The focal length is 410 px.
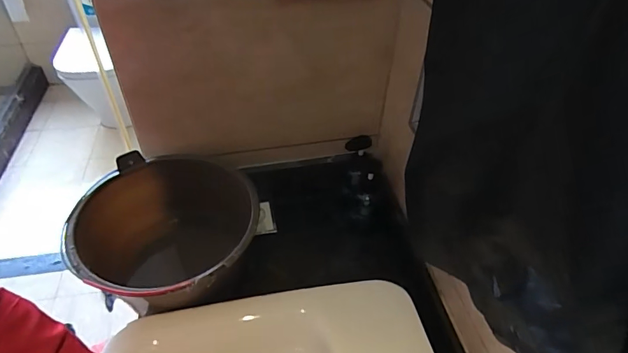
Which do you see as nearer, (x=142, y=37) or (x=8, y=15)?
(x=142, y=37)

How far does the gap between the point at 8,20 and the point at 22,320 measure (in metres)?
1.86

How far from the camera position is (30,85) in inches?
73.91

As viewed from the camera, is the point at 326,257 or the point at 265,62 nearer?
the point at 265,62

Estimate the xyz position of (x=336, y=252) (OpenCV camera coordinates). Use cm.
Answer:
(4.3, 14.4, 77.5)

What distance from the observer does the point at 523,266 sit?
36.5 centimetres

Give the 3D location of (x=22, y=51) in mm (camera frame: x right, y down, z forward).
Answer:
(-1283, -551, 1799)

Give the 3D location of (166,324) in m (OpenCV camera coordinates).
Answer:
(-0.204, 0.204, 0.566)

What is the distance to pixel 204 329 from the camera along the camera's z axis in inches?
22.61

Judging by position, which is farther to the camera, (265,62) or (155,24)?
(265,62)

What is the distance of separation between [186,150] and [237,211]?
0.14m

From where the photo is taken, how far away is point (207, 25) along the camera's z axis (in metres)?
0.57

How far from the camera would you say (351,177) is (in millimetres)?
789

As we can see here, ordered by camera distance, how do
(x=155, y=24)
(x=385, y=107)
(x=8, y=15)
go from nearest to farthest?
(x=155, y=24) < (x=385, y=107) < (x=8, y=15)

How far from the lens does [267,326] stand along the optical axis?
1.935 feet

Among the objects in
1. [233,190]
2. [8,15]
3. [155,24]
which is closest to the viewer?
[155,24]

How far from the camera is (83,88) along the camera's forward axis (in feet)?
5.59

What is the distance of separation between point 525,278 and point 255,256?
0.50 m

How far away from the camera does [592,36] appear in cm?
27.9

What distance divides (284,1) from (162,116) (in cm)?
27.1

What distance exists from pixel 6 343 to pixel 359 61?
582mm

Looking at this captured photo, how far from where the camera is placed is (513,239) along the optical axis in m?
0.37

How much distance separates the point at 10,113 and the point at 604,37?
7.180ft
